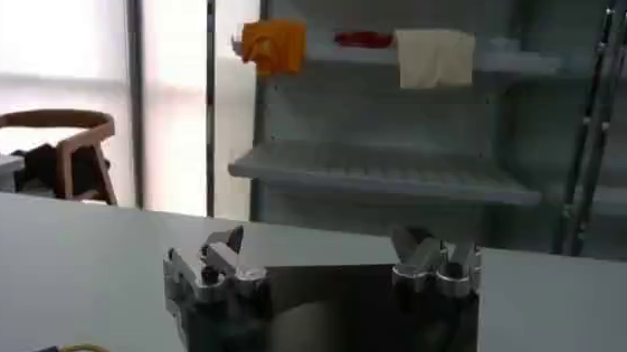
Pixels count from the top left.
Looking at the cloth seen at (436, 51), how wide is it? Around 19.3 cm.
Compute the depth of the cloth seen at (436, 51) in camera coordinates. Around 98.9 cm.
